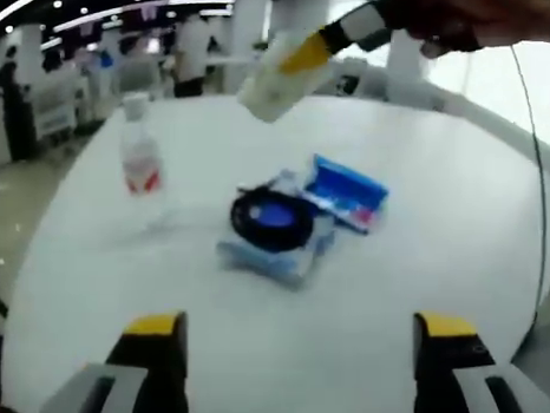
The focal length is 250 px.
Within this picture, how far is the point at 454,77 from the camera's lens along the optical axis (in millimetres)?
1896

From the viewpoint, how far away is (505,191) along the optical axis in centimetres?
53.3

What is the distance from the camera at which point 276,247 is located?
296 millimetres

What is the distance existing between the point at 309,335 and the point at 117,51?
283.9 centimetres

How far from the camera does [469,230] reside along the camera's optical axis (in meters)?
0.363

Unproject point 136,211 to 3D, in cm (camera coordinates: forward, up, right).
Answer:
(34.3, -0.7, -21.3)

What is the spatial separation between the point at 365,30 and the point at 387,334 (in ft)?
0.917

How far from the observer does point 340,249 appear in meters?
0.314

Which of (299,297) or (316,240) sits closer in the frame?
(299,297)

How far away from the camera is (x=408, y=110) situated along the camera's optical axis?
1.258 metres

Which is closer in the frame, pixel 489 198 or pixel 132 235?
pixel 132 235

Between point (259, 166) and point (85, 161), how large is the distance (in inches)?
16.77

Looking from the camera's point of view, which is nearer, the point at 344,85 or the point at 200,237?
the point at 200,237

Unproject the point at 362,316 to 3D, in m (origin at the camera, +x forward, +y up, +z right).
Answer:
(0.233, -0.116, 0.090)

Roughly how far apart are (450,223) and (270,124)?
1.751 ft

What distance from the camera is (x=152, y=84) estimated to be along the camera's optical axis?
6.275 feet

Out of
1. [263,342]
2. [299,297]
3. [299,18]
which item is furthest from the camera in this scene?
[299,18]

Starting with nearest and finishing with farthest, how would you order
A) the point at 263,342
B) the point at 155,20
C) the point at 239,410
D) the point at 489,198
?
the point at 239,410 → the point at 263,342 → the point at 489,198 → the point at 155,20

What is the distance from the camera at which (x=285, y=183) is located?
1.261ft

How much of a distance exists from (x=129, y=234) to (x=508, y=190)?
980 millimetres

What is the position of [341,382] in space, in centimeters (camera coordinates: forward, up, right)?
(17.5, -15.5, 5.5)

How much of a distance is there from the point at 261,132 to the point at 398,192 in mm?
371

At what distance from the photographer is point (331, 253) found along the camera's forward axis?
0.308 m
